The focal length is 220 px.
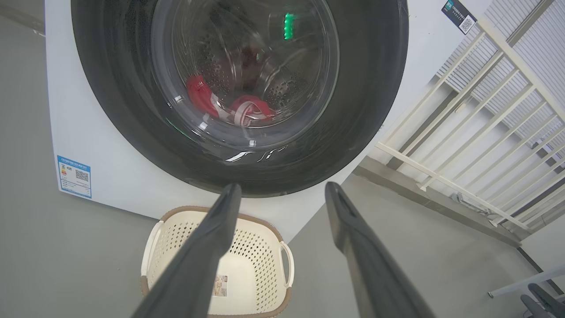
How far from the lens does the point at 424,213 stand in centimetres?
134.1

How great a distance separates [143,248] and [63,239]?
15.8 cm

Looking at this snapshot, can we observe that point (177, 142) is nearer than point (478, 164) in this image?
Yes

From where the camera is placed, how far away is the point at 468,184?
1434 mm

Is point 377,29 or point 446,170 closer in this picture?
point 377,29

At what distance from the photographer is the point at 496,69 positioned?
3.538 ft

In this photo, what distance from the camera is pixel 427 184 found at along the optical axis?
139.9 centimetres

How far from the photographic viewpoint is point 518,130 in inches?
47.92

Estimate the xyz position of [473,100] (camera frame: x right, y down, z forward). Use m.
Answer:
(1.090, -0.312, 1.176)

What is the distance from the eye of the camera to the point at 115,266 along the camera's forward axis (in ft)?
1.468

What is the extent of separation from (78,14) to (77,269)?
0.467m

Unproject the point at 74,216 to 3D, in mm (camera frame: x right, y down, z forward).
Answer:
(-485, 143, 482)

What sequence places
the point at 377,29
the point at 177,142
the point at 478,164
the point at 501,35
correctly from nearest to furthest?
1. the point at 377,29
2. the point at 177,142
3. the point at 501,35
4. the point at 478,164

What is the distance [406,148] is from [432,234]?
536 millimetres

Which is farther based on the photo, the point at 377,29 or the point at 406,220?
the point at 406,220

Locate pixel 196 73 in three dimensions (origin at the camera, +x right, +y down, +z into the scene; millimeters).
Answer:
(-171, -164, 425)

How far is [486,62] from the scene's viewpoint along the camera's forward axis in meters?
1.071

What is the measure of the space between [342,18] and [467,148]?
1.458 metres

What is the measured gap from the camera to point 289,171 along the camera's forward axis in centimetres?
41.2

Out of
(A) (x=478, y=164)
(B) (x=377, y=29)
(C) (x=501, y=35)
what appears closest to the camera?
(B) (x=377, y=29)

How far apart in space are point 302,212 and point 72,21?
0.544 metres

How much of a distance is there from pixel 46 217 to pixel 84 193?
87 mm

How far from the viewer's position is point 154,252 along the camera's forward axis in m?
0.422
